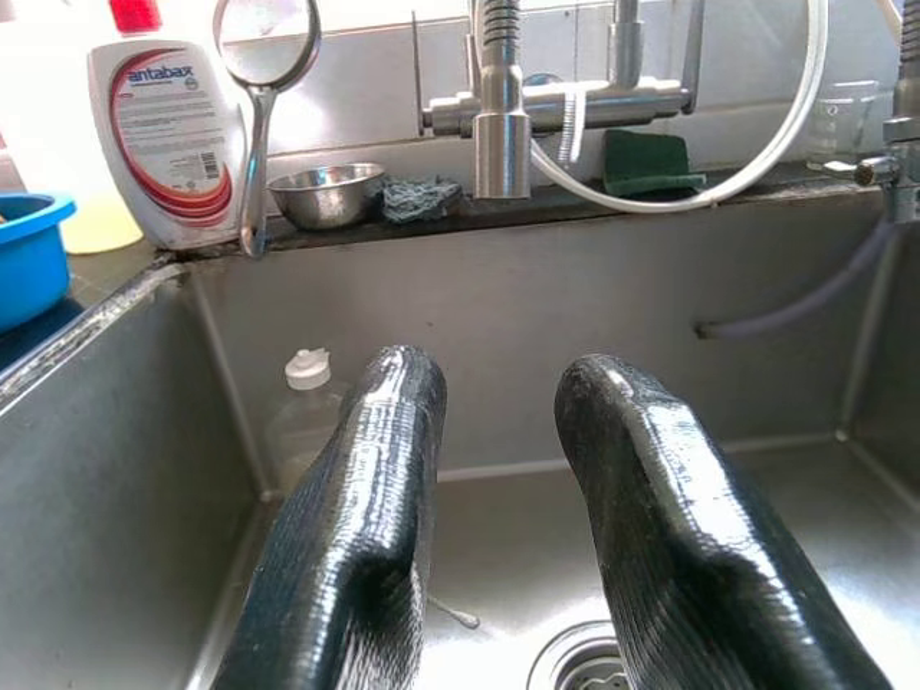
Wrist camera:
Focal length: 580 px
Assuming the drain stays put, should the bottle be carried down or up in the picture to reach it? Answer: down
Could you work out how the small bowl at <331, 197> must move to reach the bottle at <305, 423>, in terms of the camera's left/right, up/down and forward/back? Give it in meters. Answer: 0.018 left, 0.157 down, 0.001 forward
From the camera's point of view, does the faucet need to move closer or farther to get to the drain? Answer: farther
Measured from the camera, is the faucet closer or farther than the thin metal handle? Answer: closer
Hey, can you tell me if the small bowl at <331, 197> is narrower than 0.04 metres? Yes or no? Answer: No.
Is it left or right that the thin metal handle needs to move in order to be horizontally centred in the image? Answer: right
Down or up in the picture: which way must the thin metal handle go to end up at the drain? Answer: down
Horizontal position check: is the bottle right or left of the faucet in the image? Answer: left
